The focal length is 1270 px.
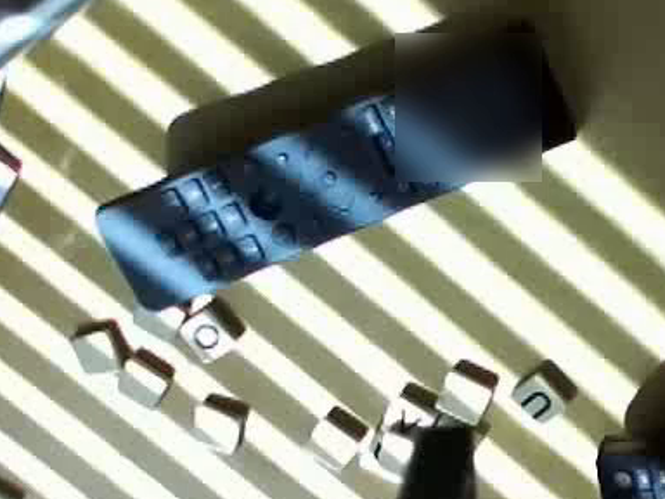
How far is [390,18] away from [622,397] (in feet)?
0.558

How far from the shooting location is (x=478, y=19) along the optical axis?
45.8 cm

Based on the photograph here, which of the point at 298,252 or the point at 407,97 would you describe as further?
the point at 298,252

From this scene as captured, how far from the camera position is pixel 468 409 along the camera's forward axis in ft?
1.676

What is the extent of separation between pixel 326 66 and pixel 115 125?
93 mm

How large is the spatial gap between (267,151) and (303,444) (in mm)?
136

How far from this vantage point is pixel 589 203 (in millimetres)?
466

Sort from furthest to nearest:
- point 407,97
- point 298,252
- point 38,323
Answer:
1. point 38,323
2. point 298,252
3. point 407,97

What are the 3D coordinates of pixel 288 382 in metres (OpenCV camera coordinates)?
(-0.017, 0.055, 0.540)

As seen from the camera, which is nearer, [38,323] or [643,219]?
[643,219]

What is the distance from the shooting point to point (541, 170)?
469 mm

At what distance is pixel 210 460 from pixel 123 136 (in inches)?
5.68

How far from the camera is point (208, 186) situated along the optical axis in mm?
493

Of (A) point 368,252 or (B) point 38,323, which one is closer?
(A) point 368,252

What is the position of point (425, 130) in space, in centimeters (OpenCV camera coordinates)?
(3.3, -4.2, 45.7)

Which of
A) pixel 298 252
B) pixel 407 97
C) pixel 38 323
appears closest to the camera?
pixel 407 97

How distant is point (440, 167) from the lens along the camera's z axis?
460 mm

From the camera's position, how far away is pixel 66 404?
58.2 centimetres

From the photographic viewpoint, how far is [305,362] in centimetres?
53.4

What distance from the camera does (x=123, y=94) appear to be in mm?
519

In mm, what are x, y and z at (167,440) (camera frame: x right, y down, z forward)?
(-69, 83, 571)

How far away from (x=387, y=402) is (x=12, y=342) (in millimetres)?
166

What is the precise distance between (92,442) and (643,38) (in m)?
0.302
